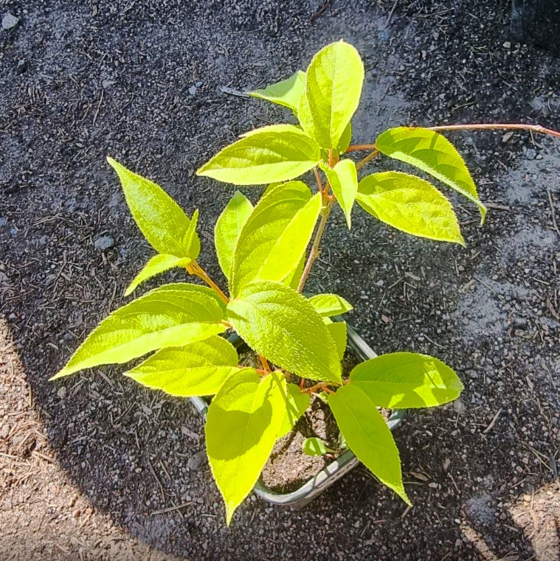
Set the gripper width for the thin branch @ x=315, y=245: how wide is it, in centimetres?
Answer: 0.3 centimetres
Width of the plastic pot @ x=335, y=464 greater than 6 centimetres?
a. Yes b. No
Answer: a. Yes
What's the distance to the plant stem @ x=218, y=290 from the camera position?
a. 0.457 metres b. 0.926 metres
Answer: a. 0.457 metres
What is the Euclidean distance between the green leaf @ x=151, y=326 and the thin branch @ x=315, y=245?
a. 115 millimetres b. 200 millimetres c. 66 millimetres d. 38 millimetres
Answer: a. 115 millimetres
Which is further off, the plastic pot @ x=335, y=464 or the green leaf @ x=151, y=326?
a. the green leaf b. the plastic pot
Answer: b. the plastic pot
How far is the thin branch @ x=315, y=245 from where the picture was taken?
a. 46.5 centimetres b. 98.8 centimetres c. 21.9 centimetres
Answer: a. 46.5 centimetres
